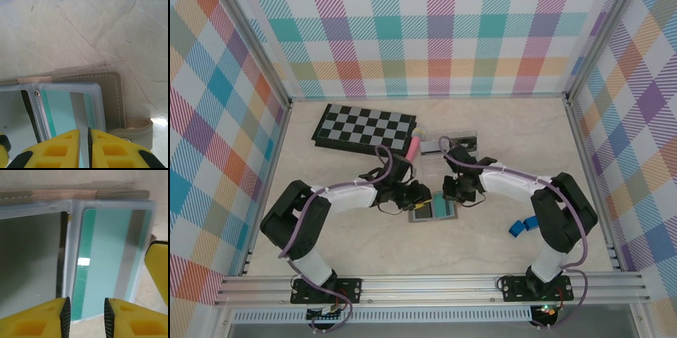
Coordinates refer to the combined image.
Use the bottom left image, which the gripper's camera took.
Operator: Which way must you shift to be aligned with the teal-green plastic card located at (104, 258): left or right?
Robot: My answer: right.
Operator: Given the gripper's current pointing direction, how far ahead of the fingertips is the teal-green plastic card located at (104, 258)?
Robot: 4.6 centimetres along the approach axis.
